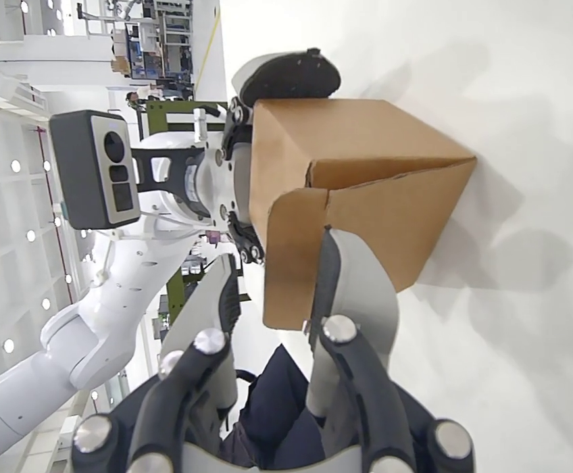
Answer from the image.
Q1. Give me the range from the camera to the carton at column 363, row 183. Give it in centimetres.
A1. roughly 13cm

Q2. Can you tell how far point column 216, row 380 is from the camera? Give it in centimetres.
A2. roughly 8cm

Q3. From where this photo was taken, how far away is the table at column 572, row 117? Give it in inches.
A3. roughly 4in

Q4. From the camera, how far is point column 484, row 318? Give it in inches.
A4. roughly 6in

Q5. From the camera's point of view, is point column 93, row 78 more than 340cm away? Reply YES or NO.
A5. YES

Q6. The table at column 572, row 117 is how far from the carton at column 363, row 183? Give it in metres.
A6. roughly 0.07m

